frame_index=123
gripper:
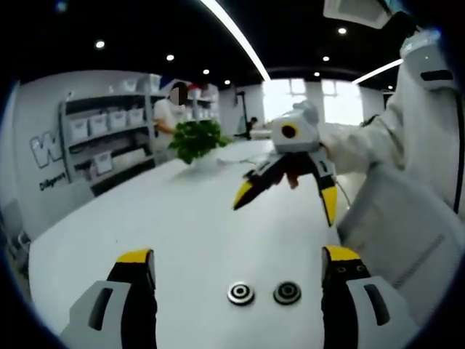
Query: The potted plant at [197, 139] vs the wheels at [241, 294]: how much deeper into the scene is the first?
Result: 586 millimetres.
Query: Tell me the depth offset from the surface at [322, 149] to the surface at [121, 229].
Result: 162 millimetres.
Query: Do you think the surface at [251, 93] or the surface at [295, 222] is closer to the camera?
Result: The surface at [295, 222].
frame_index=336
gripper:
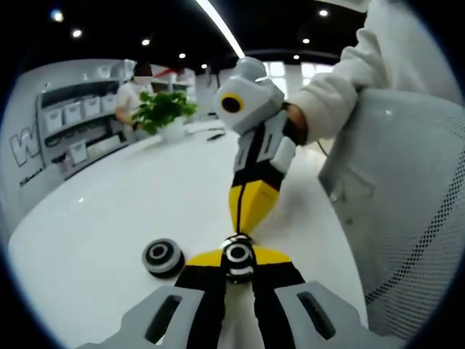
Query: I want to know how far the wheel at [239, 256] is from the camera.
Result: 122 millimetres.
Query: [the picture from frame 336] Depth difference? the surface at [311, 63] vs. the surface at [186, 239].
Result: 3369 millimetres.
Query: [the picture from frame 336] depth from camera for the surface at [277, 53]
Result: 3592 millimetres.
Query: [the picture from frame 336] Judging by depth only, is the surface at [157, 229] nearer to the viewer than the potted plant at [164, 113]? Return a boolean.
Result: True
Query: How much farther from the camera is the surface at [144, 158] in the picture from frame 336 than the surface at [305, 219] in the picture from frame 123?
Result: 155 millimetres.
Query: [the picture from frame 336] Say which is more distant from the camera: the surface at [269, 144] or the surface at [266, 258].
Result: The surface at [269, 144].
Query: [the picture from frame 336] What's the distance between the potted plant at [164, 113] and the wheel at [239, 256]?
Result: 751 millimetres.
